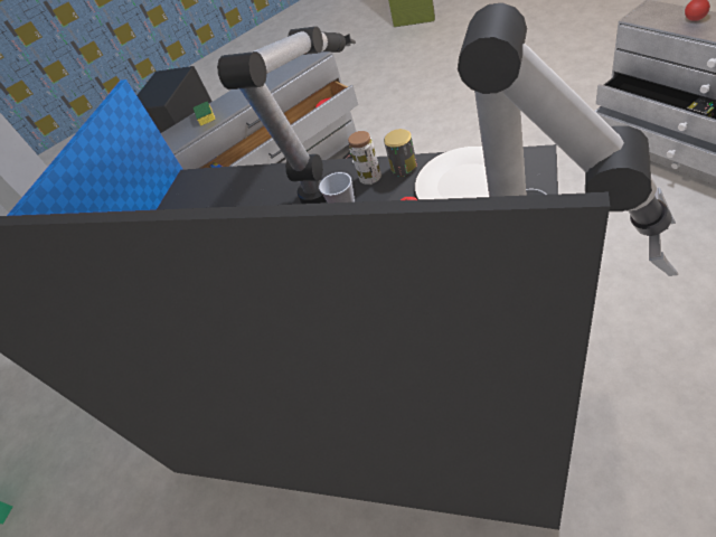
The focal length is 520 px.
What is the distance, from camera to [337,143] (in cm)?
244.3

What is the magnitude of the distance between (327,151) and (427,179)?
1130mm

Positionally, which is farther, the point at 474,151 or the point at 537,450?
the point at 474,151

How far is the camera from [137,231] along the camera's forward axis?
0.693 m

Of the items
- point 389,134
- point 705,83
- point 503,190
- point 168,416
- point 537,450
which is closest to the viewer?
point 503,190

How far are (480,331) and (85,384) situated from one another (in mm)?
968

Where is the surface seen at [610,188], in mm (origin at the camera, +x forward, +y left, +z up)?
(752, -362, 115)

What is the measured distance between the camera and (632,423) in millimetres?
1493

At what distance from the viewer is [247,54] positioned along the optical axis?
107.5 cm

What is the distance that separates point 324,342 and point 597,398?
1.095 m

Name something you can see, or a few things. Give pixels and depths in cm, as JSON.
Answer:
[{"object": "can", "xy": [401, 152], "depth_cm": 137.6}, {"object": "jar", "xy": [365, 157], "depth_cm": 138.0}, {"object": "cup", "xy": [337, 186], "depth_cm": 139.6}]

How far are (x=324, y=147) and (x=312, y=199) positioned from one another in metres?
1.049

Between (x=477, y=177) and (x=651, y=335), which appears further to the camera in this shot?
(x=651, y=335)

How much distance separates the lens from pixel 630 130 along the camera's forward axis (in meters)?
0.765

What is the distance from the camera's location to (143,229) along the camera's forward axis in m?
0.688

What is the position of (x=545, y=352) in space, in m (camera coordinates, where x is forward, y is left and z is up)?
(0.724, -0.259, -0.117)

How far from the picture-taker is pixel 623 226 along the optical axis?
76.34 inches

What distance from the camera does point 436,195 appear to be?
1.353 meters
